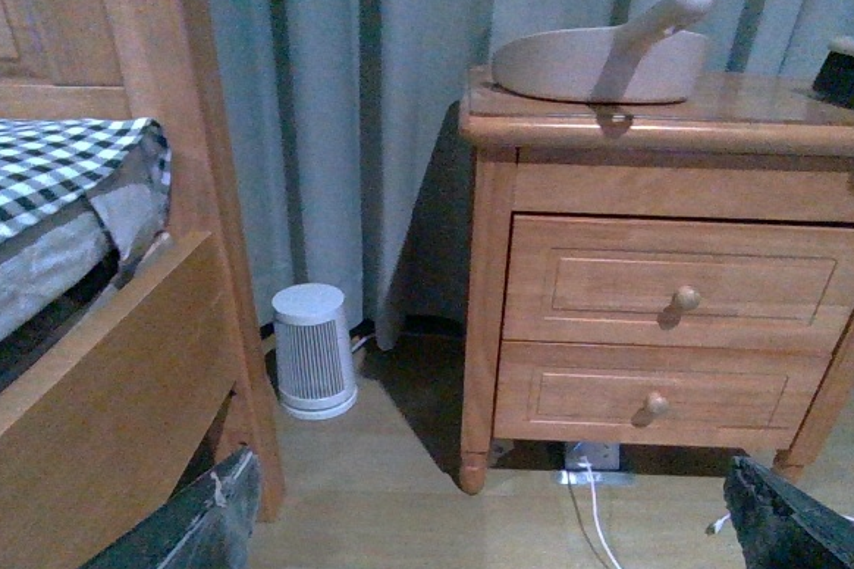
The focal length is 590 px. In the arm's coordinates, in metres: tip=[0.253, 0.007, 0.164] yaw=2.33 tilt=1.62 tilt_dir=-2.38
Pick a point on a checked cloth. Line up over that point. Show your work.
Checked cloth: at (44, 159)
Going straight down, the gripper lands: below the picture
Offset right in the picture ~ -0.279 m
Offset up in the picture ~ 0.331 m
Picture right, in the arm's axes = (cos(yaw), sin(yaw)) = (cos(2.33), sin(2.33)) = (-0.688, 0.725)
Picture up, in the arm's axes = (-sin(yaw), cos(yaw)) = (-0.725, -0.688)
Move = offset right * picture right + offset up * picture up = -0.279 * (-0.688, 0.725) + 0.331 * (-0.725, -0.688) = (-0.048, -0.430) m
Goal = tip + move = (0.253, 0.007) + (-0.048, -0.430) = (0.205, -0.423) m
Distance to move = sqrt((-0.048)**2 + (-0.430)**2) = 0.433 m
Lined up before the move (within 0.02 m)? 0.433 >= 0.02, so no
